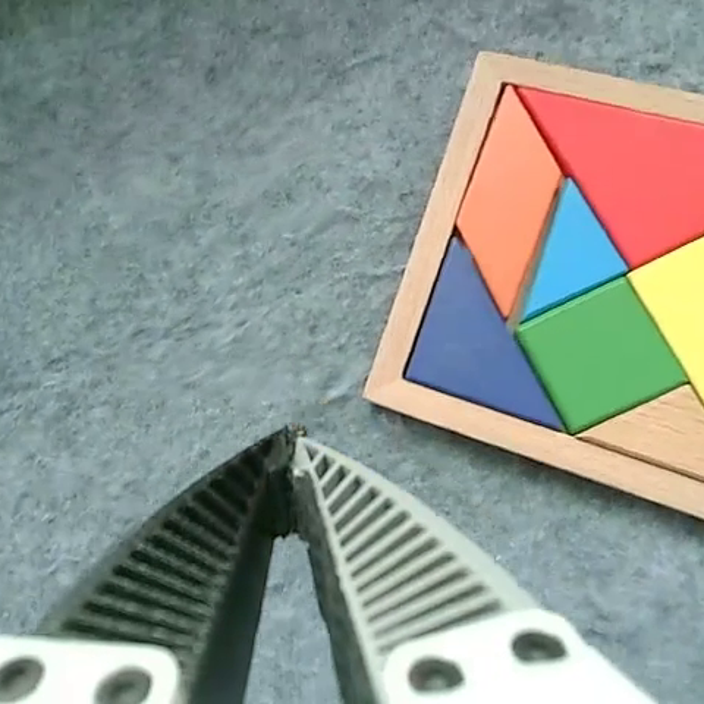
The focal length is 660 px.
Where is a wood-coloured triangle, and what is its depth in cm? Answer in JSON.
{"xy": [665, 436], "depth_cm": 18.5}
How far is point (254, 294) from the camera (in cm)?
22.8
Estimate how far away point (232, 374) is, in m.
0.225
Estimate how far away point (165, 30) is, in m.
0.253
